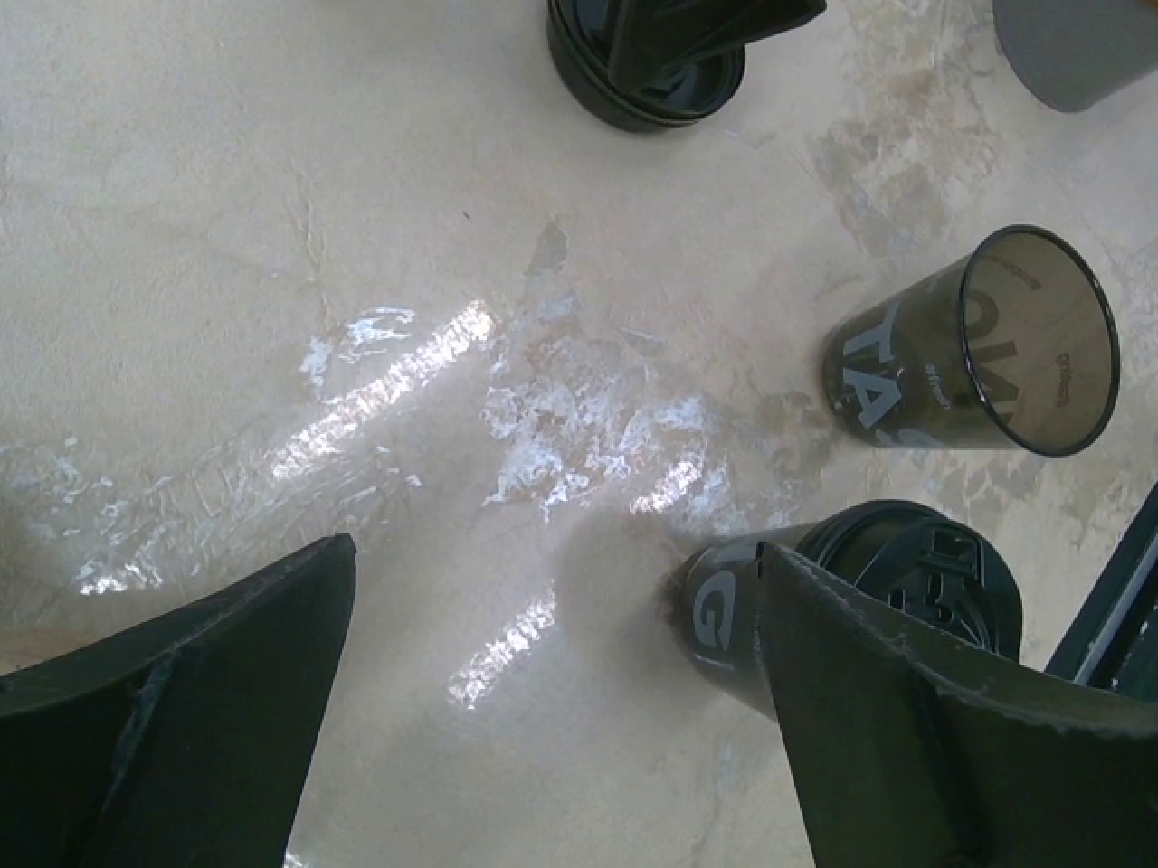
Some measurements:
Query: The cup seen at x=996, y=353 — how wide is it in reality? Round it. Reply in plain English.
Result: Something like 0.07 m.
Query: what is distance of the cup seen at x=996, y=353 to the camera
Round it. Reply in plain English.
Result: About 0.32 m.
